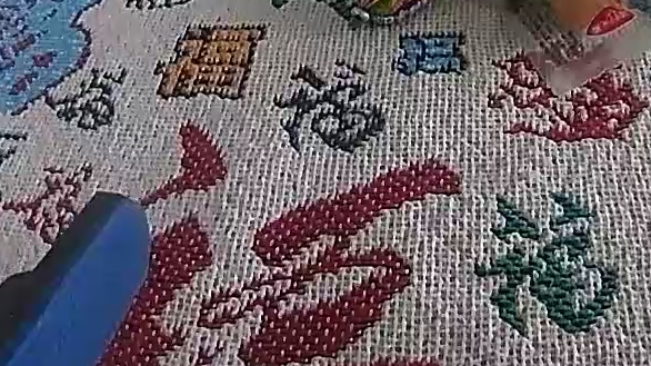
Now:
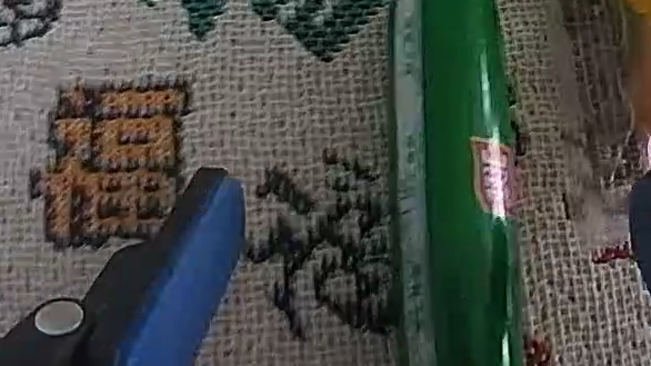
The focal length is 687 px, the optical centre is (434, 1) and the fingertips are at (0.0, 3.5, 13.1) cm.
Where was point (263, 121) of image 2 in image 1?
[305, 46]
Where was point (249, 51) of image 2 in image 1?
[304, 14]
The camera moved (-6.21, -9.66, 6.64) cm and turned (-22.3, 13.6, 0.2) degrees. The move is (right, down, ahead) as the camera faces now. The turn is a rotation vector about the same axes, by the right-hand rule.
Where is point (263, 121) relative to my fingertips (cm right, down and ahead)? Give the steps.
Same point in image 1: (305, 46)
Lens distortion: small
Corrected for the turn = (305, 46) rotated by (22.3, -13.6, -0.2) degrees = (110, -238)
Parallax in y = -238 - 121 = -359 px
Pixels from centre = -238 - 1 = -239 px
Depth = (focal length * move down - pixels from centre * move ahead) / parallax = (687 * (-9.66) - (-239) * 6.64) / (-359) = (-6636.42 - (-1586.96)) / (-359) = -5049.46 / (-359) = 14.1 cm
Right of the camera ≈ -3.6 cm
Down from the camera ≈ 2.6 cm
From the fingertips = (right, down, depth) - fingertips = (-3.6, 2.6, 14.1) - (0.0, 3.5, 13.1) = (-3.6, -0.9, 1.0) cm
Between the fingers? maybe
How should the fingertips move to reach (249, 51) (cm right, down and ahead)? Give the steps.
Same point in image 1: (304, 14)
Lens distortion: small
Corrected for the turn = (304, 14) rotated by (22.3, -13.6, -0.2) degrees = (103, -277)
Parallax in y = -277 - 51 = -328 px
Pixels from centre = -277 - 1 = -278 px
Depth = (focal length * move down - pixels from centre * move ahead) / parallax = (687 * (-9.66) - (-278) * 6.64) / (-328) = (-6636.42 - (-1845.92)) / (-328) = -4790.5 / (-328) = 14.6 cm
Right of the camera = (x - centre x) * depth / focal length = (249 - 434) * 14.6 / 687 = -3.9 cm
Down from the camera = (y - centre y) * depth / focal length = (51 - 1) * 14.6 / 687 = 1.1 cm
From the fingertips = (right, down, depth) - fingertips = (-3.9, 1.1, 14.6) - (0.0, 3.5, 13.1) = (-3.9, -2.4, 1.5) cm
Between the fingers? no
